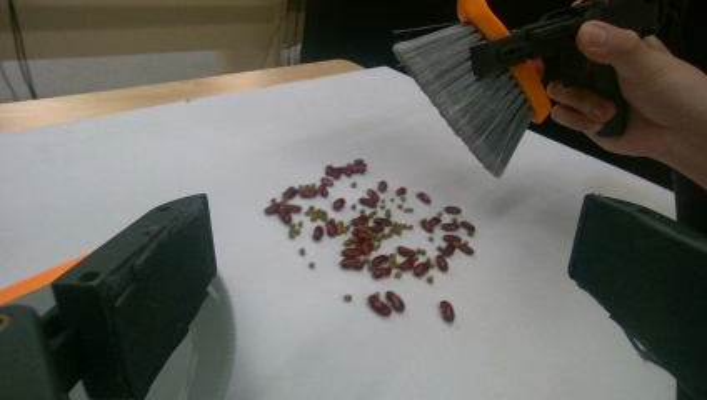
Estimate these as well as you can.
measured depth of the point at [240, 144] - 36 centimeters
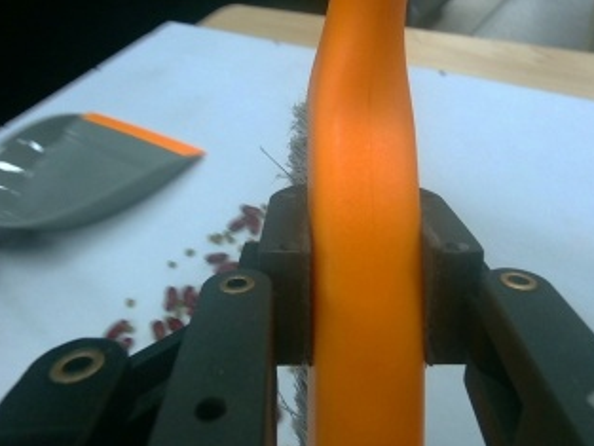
measured depth of the point at [54, 279] - 30 centimeters
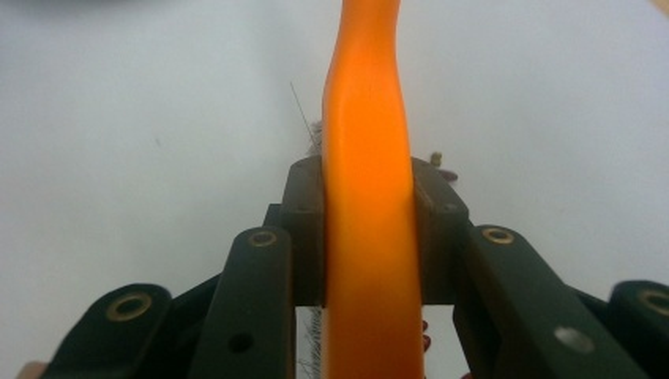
measured depth of the point at [240, 22] - 20 centimeters
